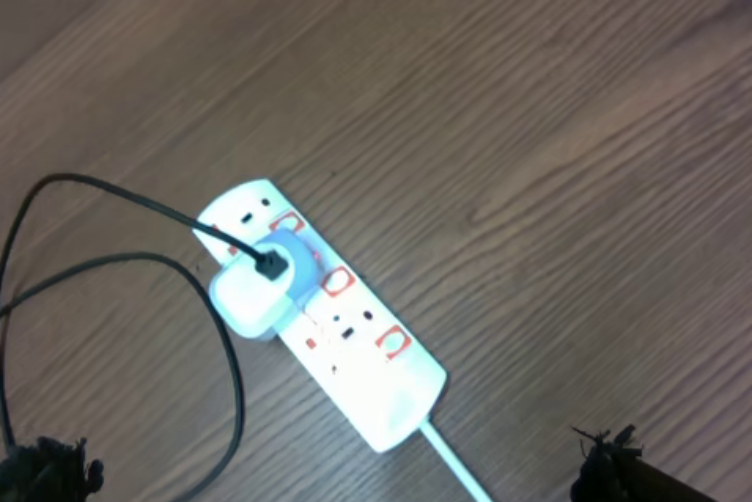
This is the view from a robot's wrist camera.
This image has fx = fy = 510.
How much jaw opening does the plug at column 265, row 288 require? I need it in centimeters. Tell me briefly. Around 6.7 cm across.
